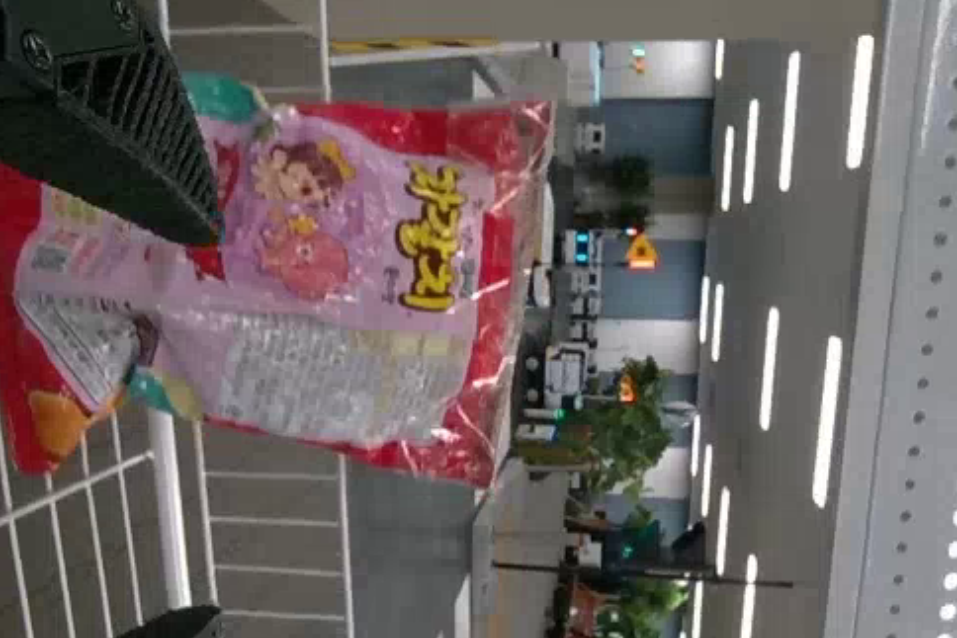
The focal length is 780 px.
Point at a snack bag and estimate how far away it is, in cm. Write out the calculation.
Location: (352, 313)
Opposite edges: (251, 427), (260, 103)
Size in the image = √((260 - 251)² + (427 - 103)²) = 324 px
True size ≈ 12.9 cm
Depth = focal length × true size / size in the image = 780 × 12.9 / 324 = 31.1 cm
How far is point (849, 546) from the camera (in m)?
0.37
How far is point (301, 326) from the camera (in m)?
0.30
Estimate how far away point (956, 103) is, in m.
0.33
